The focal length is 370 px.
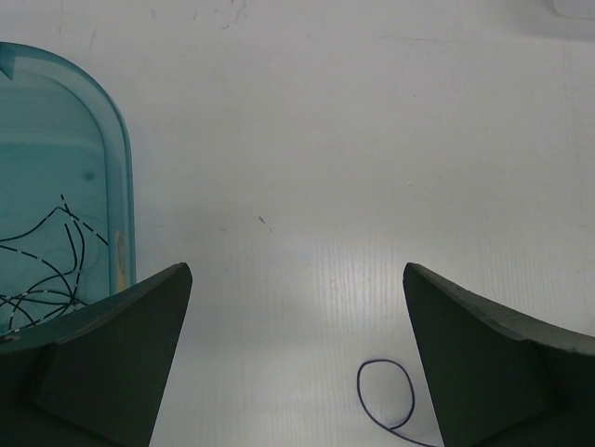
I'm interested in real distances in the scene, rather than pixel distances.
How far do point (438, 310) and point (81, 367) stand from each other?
0.097 meters

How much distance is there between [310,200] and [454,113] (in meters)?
0.161

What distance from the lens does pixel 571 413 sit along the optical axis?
60mm

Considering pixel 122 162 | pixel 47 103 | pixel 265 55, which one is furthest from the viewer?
pixel 265 55

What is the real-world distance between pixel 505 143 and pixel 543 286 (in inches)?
5.36

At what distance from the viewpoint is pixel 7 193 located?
11.54 inches

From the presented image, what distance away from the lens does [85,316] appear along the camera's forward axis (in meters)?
0.091

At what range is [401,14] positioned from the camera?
13.67 inches

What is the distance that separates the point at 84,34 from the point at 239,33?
0.446ft

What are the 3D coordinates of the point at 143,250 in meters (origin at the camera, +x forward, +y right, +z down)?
(0.301, -0.130, 0.017)

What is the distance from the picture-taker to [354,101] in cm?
33.3

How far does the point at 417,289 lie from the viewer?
5.28 inches

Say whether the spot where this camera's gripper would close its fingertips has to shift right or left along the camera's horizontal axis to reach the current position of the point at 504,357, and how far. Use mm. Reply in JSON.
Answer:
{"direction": "right", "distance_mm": 45}

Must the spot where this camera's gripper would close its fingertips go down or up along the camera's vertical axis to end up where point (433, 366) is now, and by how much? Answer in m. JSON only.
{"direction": "down", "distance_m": 0.028}

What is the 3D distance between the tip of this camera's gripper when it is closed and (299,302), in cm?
16.5

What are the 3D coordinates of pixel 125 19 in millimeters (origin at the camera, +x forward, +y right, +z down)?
(323, -156, -188)

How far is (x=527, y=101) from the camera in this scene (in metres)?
0.349

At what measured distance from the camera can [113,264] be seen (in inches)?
8.74

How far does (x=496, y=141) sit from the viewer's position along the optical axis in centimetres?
34.1

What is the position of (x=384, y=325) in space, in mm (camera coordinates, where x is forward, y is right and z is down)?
(313, 72, 82)

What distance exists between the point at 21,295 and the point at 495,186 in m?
0.414

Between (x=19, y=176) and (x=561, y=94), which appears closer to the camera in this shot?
(x=19, y=176)

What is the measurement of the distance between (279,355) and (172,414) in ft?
0.317

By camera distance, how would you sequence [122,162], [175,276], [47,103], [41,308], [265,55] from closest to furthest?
[175,276]
[122,162]
[47,103]
[41,308]
[265,55]

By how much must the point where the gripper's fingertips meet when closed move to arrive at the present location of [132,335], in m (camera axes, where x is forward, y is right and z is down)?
(-0.050, -0.044, 0.012)

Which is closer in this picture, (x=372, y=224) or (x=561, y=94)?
(x=372, y=224)

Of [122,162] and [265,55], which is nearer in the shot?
[122,162]
